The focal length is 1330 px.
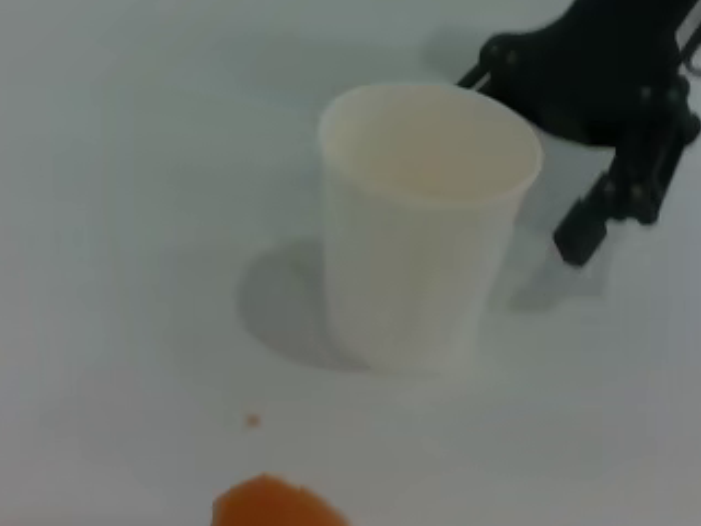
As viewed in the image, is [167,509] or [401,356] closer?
[167,509]

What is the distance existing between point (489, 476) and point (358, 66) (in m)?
0.247

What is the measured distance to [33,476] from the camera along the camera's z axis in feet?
1.333

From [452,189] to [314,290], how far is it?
70 mm

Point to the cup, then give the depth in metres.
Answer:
(419,239), 0.414 metres

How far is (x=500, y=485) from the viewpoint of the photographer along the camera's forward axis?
426mm

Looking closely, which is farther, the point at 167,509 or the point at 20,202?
the point at 20,202

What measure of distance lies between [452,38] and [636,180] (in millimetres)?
190

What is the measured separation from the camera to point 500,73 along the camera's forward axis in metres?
0.501

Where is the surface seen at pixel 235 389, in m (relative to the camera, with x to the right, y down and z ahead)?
(-0.038, 0.042, 0.445)

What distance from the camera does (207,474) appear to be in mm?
415

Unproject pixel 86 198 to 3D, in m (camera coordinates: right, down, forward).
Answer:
(-0.103, -0.025, 0.515)

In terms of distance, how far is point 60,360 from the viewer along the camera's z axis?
445mm

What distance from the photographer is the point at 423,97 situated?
1.465 ft

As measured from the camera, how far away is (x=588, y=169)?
0.569 metres

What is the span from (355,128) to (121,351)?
0.361ft

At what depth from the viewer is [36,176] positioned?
20.53 inches

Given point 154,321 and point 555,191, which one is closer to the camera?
point 154,321
